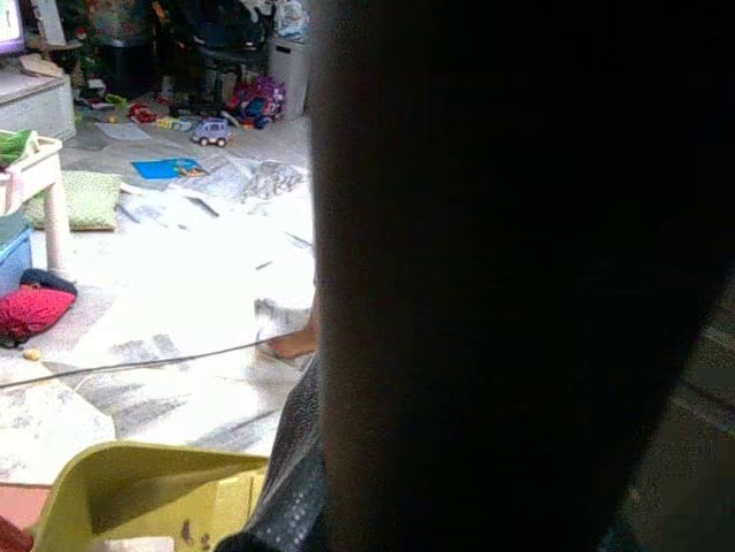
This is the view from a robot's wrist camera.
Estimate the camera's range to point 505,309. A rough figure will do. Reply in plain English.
Somewhere near 3 in.
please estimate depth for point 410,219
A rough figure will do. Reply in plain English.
Its depth is about 3 in.
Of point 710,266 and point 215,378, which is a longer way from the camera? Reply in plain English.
Point 215,378 is the farther one.
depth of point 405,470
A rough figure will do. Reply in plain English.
About 3 in.
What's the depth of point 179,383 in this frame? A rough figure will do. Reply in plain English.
Around 43 in.
